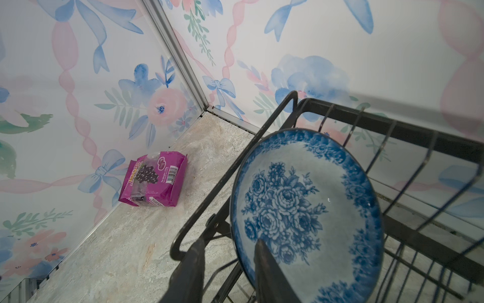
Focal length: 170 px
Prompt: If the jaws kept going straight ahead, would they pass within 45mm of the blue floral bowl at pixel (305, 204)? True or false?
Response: false

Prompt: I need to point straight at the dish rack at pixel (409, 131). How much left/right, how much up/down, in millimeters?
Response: right: 146mm / up: 39mm

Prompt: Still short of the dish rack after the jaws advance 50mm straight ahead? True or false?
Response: true

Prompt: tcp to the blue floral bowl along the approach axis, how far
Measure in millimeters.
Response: approx. 52mm

